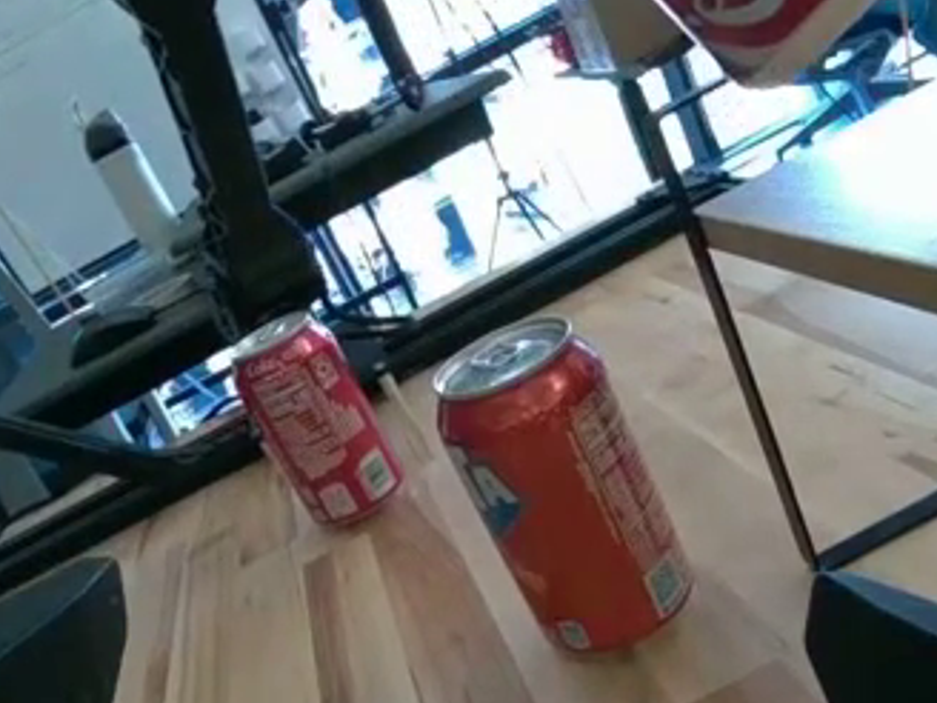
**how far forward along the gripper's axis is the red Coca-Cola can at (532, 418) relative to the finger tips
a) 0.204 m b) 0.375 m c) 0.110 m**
a

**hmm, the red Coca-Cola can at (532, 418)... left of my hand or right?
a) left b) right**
b

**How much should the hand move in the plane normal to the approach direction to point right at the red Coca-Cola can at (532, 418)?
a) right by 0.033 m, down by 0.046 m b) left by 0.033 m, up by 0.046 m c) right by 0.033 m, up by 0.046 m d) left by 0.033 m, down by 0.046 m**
a

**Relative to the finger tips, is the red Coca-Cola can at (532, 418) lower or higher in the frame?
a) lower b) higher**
b

